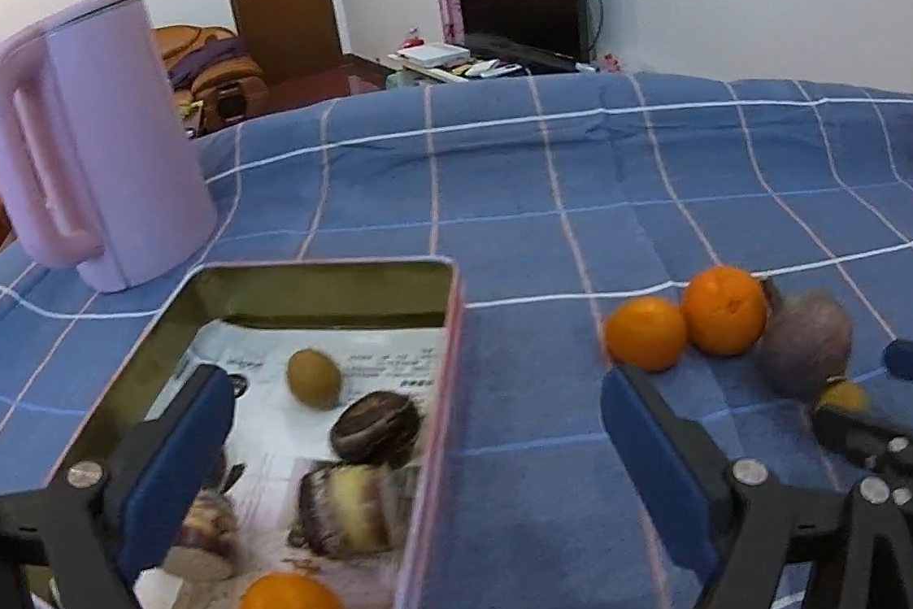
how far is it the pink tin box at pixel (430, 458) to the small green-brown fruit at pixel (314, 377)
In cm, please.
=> Roughly 9.0 centimeters.
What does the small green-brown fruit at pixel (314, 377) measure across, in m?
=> Roughly 0.027 meters.
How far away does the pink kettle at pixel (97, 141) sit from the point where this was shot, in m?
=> Roughly 0.289 meters.
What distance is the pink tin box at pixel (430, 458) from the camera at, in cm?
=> Roughly 14.3 centimeters.
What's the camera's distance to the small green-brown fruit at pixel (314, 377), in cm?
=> Roughly 21.8 centimeters.
